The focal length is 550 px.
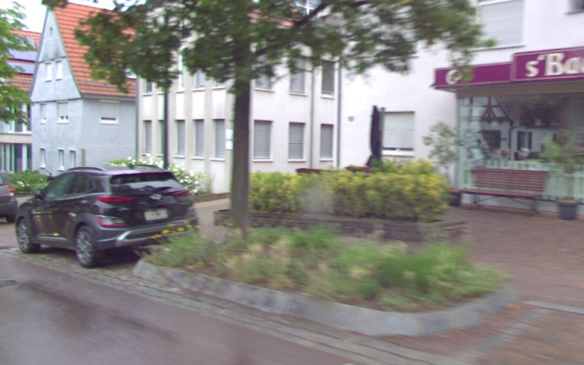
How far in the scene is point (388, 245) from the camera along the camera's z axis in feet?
30.6

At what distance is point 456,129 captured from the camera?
13565 mm

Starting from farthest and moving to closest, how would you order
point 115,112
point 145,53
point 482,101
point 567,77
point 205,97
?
point 115,112 → point 205,97 → point 482,101 → point 567,77 → point 145,53

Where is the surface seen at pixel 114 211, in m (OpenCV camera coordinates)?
(-2.65, 0.41, 8.85)

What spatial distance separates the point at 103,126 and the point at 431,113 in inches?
894

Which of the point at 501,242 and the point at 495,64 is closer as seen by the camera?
the point at 501,242

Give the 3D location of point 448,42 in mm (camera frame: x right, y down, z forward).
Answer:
(2066, -1790, 6967)

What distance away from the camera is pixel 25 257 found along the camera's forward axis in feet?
35.2

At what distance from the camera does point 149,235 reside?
29.8 ft

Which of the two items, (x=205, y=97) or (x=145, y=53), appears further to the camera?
(x=205, y=97)

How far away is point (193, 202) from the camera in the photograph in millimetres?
9636

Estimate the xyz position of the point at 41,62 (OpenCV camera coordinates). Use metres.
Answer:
(-14.76, -7.03, 35.18)

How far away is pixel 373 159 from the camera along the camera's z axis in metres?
14.5

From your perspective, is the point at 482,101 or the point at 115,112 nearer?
the point at 482,101

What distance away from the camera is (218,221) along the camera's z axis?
13935 mm

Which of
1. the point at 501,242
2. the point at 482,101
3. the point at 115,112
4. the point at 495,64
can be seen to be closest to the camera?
the point at 501,242

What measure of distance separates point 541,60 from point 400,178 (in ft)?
13.1

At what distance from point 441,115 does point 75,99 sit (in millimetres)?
23793

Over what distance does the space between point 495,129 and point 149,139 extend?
1703 centimetres

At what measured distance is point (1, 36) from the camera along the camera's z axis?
2235 cm

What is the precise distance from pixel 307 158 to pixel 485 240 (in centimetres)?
1511

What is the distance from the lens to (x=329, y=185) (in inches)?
450

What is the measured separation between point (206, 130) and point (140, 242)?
13918mm
